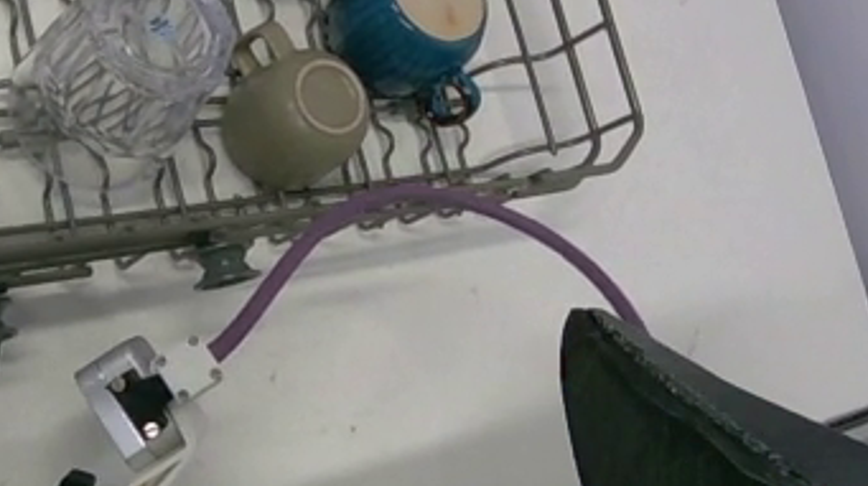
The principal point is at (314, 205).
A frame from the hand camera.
Q1. What are the coordinates, in centimetres, of the blue mug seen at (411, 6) in a camera-centered frame with axes x right, y down, z forward?
A1. (5.1, -10.5, 52.8)

Q2. Locate the beige cup in 3D relative to the camera. Output x, y, z in centimetres, where the axes are x right, y down, z forward.
A2. (-0.8, -4.7, 48.5)

